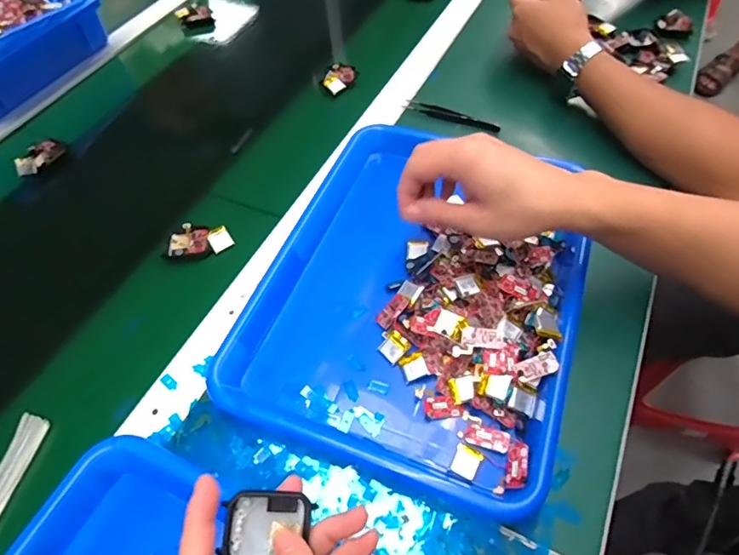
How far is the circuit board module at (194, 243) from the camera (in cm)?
47.1
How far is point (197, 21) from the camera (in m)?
0.734
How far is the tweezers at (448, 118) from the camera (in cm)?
55.5
